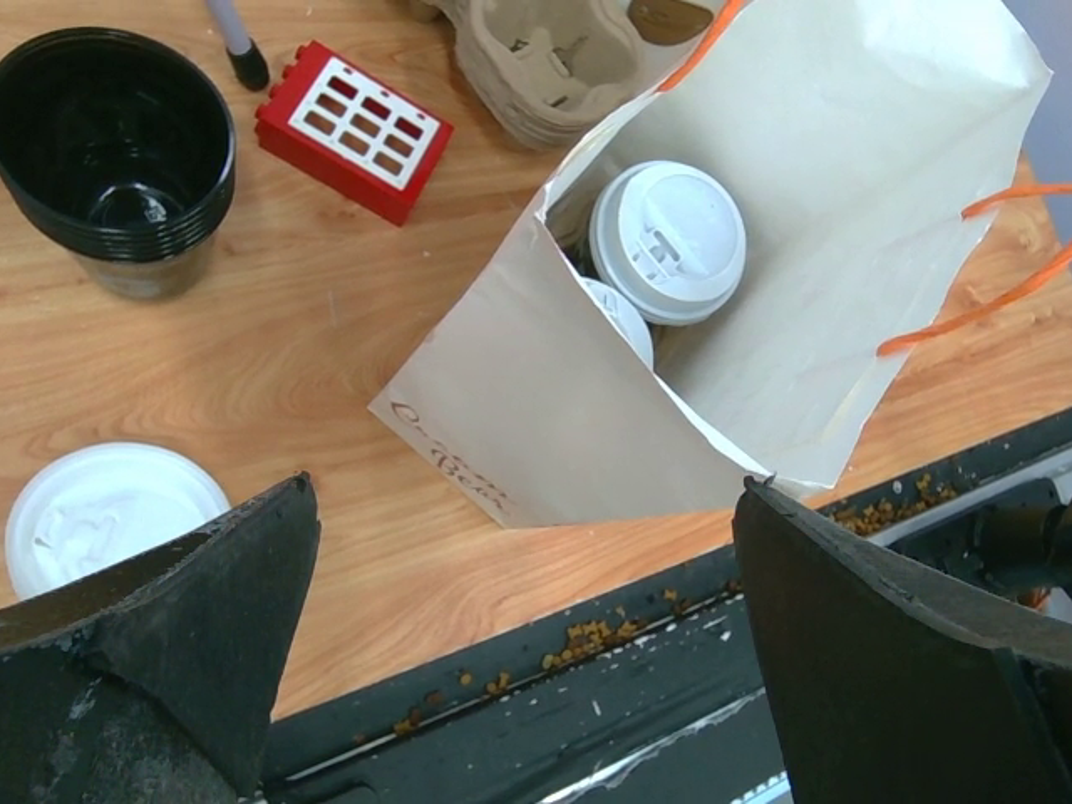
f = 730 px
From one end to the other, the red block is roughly 3.8in.
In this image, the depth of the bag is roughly 12.8in.
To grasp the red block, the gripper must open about 2.7in.
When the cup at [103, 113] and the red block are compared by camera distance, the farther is the red block.
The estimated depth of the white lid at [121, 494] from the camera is 13.2in.
